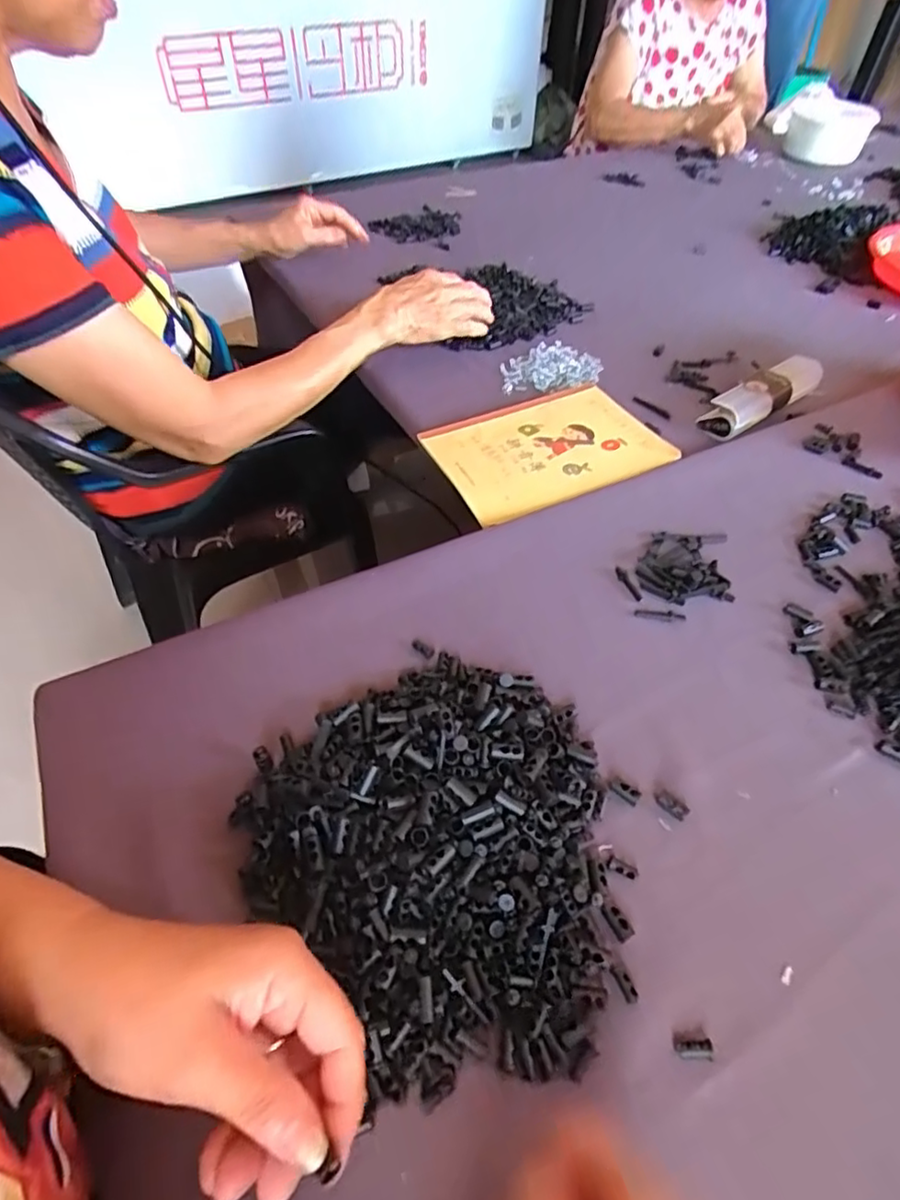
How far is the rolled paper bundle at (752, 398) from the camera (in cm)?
63.9
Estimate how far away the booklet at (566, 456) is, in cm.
58.7
